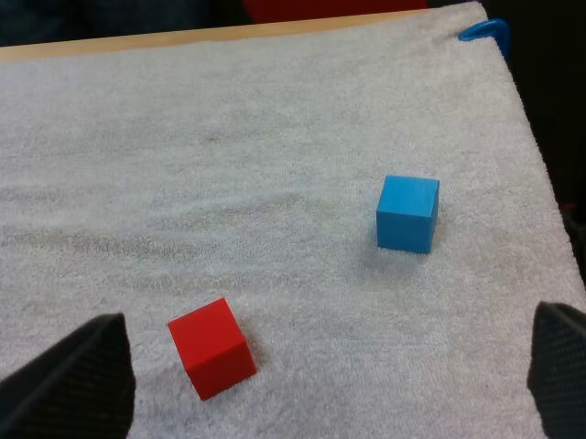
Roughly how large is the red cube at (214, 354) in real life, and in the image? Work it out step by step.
Real size: about 5.3 cm
Edge pixels: (193, 311), (231, 386)
Size in pixels = sqrt((231 - 193)^2 + (386 - 311)^2) = 84 px
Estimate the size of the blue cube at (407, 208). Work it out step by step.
Real size: about 5.4 cm
Edge pixels: (402, 249), (411, 177)
Size in pixels = sqrt((411 - 402)^2 + (249 - 177)^2) = 73 px
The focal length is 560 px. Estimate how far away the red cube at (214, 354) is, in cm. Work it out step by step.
Depth = focal length * real size / size in pixels = 560 * 5.3 / 84 = 35.3 cm
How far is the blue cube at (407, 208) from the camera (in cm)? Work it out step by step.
Depth = focal length * real size / size in pixels = 560 * 5.4 / 73 = 41.4 cm
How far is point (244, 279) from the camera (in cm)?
41.6
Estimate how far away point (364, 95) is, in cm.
56.5
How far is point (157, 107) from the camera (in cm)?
59.4
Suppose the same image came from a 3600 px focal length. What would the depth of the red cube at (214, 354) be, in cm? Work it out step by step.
Depth = focal length * real size / size in pixels = 3600 * 5.3 / 84 = 227.1 cm
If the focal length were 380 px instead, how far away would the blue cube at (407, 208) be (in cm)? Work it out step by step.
Depth = focal length * real size / size in pixels = 380 * 5.4 / 73 = 28.1 cm
